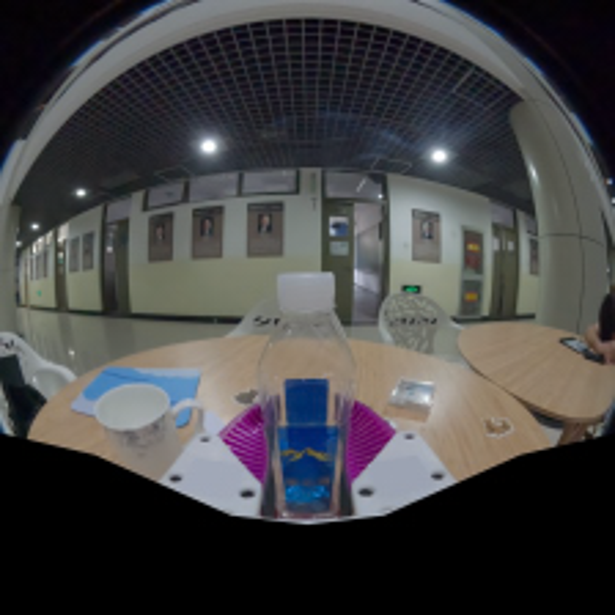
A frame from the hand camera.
Along the optical axis, what's the offset from pixel (459, 372) to pixel (168, 336)?
about 2.56 m

Along the optical axis, what's the offset from pixel (207, 358) to pixel (264, 218)?
about 2.98 m

What's the camera's distance to pixel (256, 278)?
about 3.71 m

What's the range from the camera to pixel (432, 242)?
about 3.68 m

